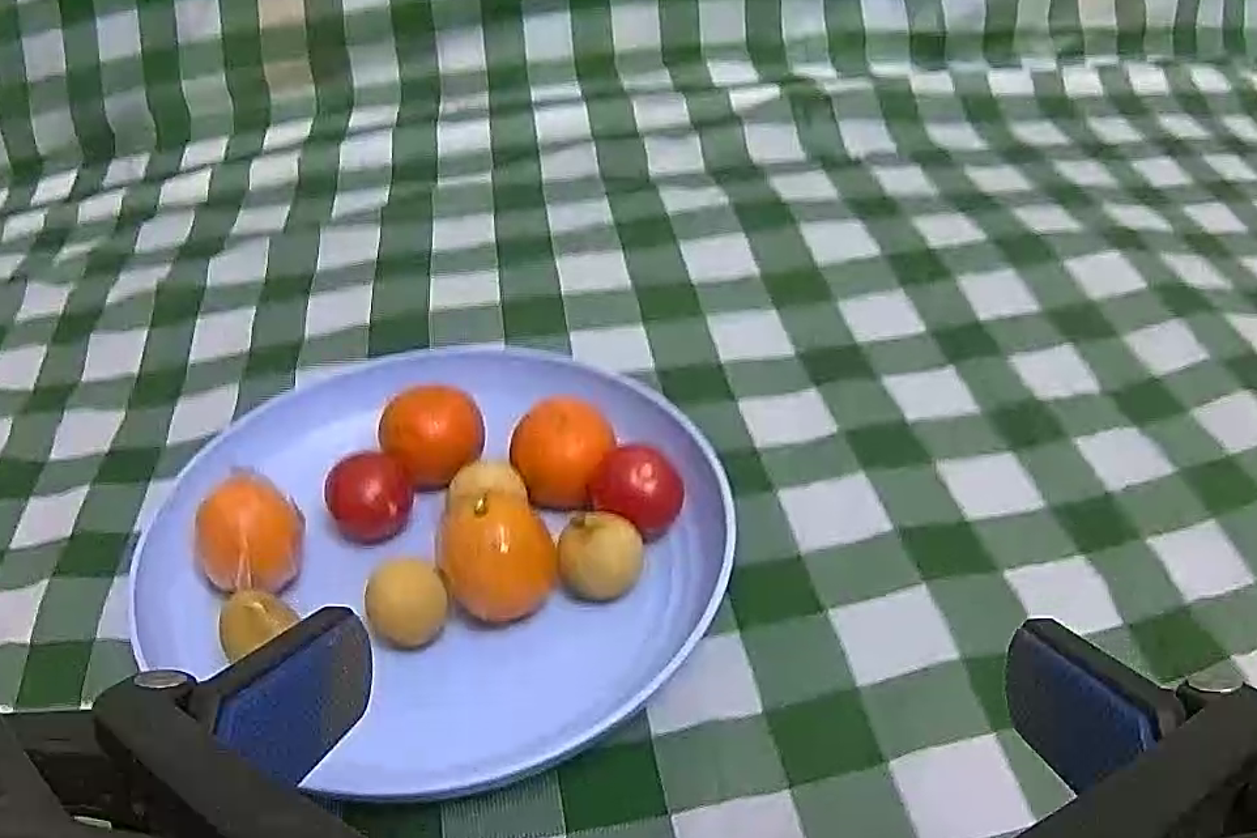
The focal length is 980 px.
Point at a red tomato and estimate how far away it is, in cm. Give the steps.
Location: (635, 480)
Edges: (599, 463), (680, 509)
Apparent size = √((680 - 599)² + (509 - 463)²) = 93 px
Real size ≈ 3.0 cm
Distance = focal length × real size / apparent size = 980 × 3.0 / 93 = 31.6 cm
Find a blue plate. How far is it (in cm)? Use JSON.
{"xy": [484, 710], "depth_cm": 26.9}
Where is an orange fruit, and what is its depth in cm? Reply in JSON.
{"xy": [563, 438], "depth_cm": 32.9}
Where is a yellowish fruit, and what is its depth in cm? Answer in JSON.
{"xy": [404, 598], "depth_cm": 27.8}
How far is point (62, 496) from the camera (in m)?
0.35
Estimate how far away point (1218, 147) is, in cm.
59.5
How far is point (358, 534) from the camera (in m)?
0.32
